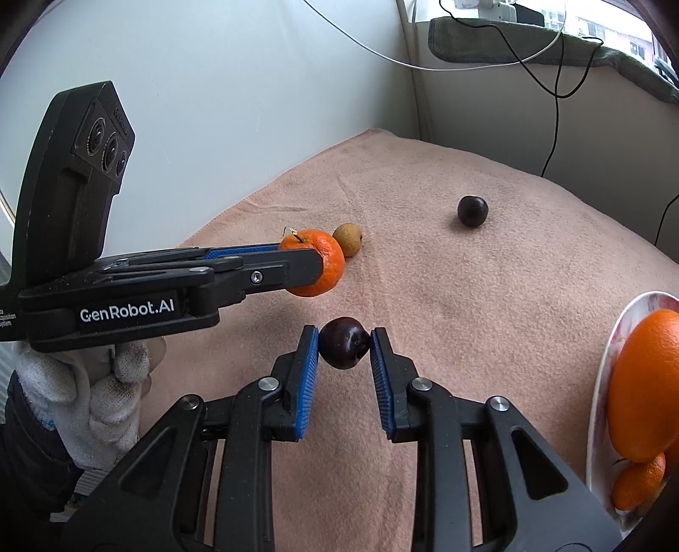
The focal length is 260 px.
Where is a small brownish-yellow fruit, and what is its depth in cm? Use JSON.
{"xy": [348, 239], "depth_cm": 20.0}
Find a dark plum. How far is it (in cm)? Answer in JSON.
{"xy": [344, 342], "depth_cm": 11.2}
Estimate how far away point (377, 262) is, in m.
0.199
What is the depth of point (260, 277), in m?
0.107
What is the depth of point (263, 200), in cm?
30.2
